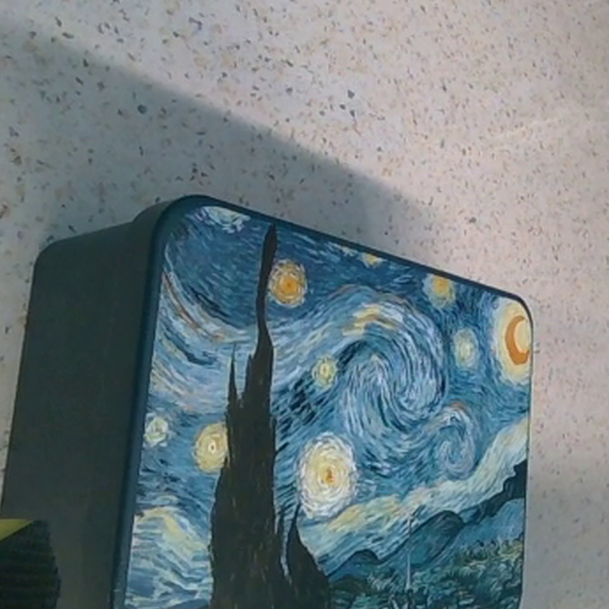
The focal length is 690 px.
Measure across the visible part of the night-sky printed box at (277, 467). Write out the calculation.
Physical size ~ 18.0 cm
Edge pixels: (9, 458), (524, 477)
Size in pixels = sqrt((524 - 9)**2 + (477 - 458)**2) = 515 px
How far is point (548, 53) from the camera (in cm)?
47.2
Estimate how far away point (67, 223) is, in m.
0.22
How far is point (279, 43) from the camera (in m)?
0.29
